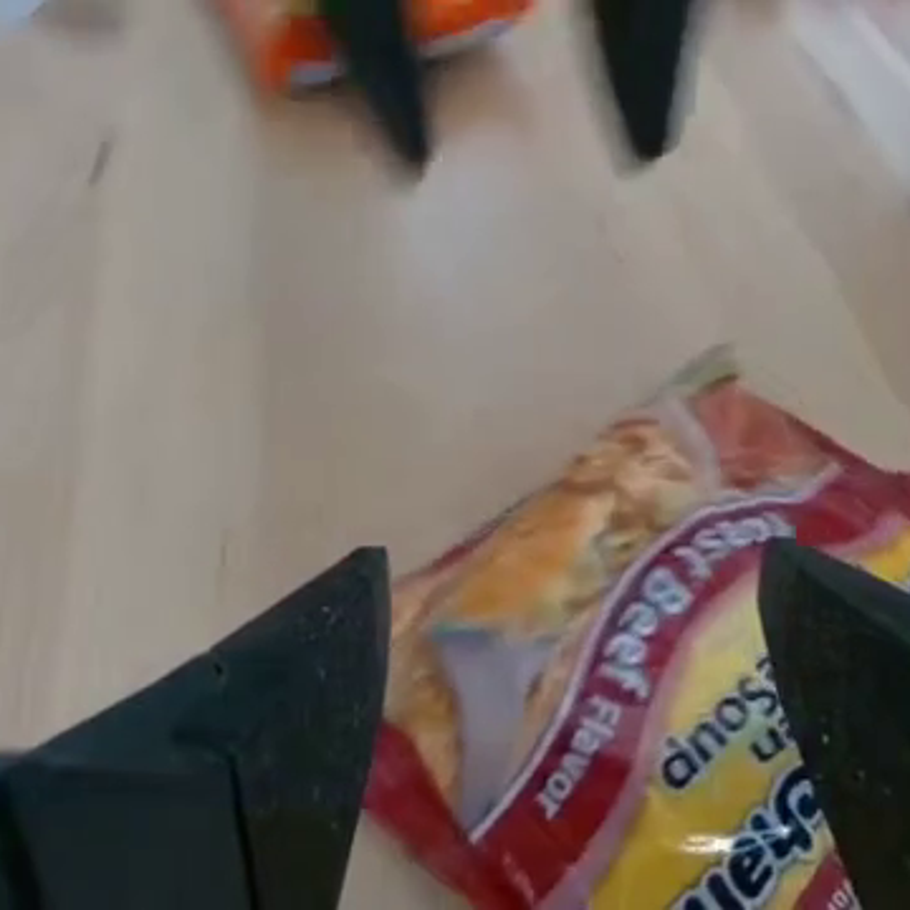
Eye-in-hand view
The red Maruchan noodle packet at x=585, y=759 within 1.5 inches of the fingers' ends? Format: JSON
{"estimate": false}

